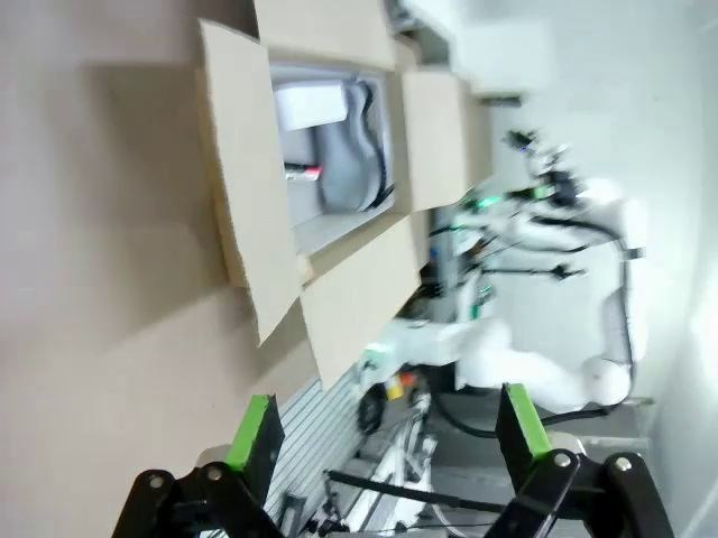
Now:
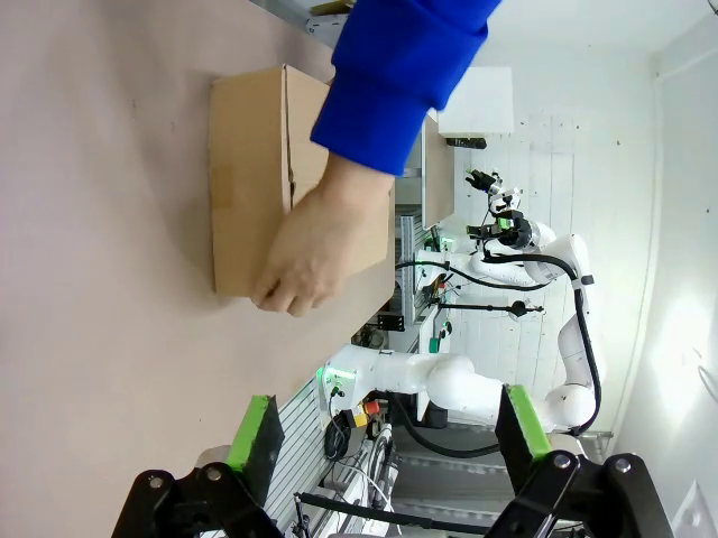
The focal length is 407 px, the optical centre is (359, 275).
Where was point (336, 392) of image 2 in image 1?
[367, 366]
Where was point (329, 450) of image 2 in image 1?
[363, 423]
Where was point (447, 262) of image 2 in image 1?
[486, 226]
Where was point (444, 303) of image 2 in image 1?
[485, 267]
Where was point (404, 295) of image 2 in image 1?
[442, 261]
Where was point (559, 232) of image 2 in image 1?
[604, 196]
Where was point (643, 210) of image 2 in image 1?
[684, 170]
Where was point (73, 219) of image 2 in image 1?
[58, 220]
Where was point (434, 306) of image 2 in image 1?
[474, 272]
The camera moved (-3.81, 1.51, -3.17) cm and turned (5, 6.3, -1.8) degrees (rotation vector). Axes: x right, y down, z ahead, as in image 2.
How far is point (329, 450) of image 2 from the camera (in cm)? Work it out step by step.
Same point in image 1: (363, 423)
Lens distortion: too large to triangulate
Depth ≈ 110.6 cm
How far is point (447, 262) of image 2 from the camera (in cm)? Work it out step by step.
Same point in image 1: (486, 226)
Lens distortion: small
With the camera's turn undone = (486, 226) rotated by (-5, -6.3, 1.8) degrees = (439, 266)
Shift in x = 439 − 447 = -8 px, too small to triangulate
Depth ≈ 205.7 cm
